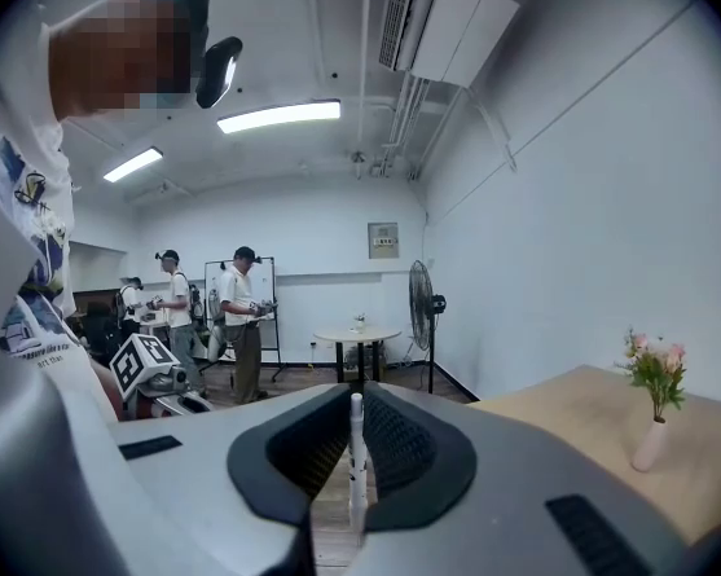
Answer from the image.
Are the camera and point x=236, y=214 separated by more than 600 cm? no
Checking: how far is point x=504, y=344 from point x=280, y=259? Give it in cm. Looks like 301.8 cm.
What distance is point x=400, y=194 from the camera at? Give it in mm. 2964 mm.
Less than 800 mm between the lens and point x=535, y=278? no
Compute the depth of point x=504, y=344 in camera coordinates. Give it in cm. Looks like 137.9 cm.
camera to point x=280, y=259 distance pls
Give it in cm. Close to 290.0 cm.
